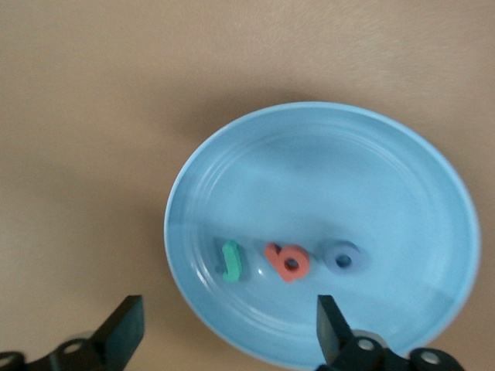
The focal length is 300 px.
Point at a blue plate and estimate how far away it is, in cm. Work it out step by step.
Position in the image: (403, 192)
Edges: (167, 258), (474, 209)
Span in pixels = sqrt((474 - 167)^2 + (258 - 209)^2) = 311 px
Actual span: about 19.3 cm
Depth = focal length * actual span / span in pixels = 300 * 19.3 / 311 = 18.6 cm
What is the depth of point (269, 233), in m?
0.215
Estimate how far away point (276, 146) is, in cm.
18.8
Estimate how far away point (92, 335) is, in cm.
11.6
